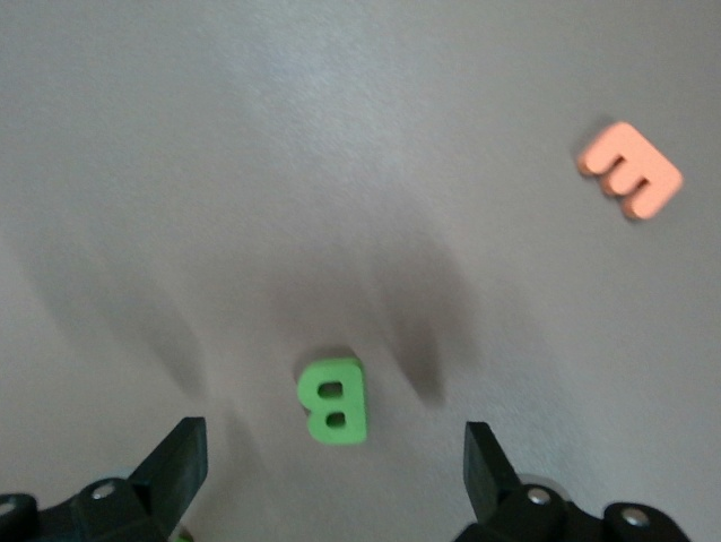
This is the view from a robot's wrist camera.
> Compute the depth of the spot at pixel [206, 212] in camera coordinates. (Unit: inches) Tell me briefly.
The spot at pixel [206, 212] is at a depth of 6.5 inches.
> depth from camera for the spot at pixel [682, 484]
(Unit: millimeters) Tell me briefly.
In this image, the depth of the spot at pixel [682, 484] is roughly 170 millimeters.
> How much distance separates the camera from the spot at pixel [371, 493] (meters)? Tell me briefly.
The z-distance from the camera to the spot at pixel [371, 493] is 0.175 meters.
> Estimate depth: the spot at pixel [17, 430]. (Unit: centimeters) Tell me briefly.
The distance from the camera to the spot at pixel [17, 430] is 17.6 centimeters.
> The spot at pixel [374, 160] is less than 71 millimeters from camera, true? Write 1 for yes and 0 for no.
0
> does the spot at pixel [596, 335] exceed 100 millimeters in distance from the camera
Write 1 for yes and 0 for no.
1
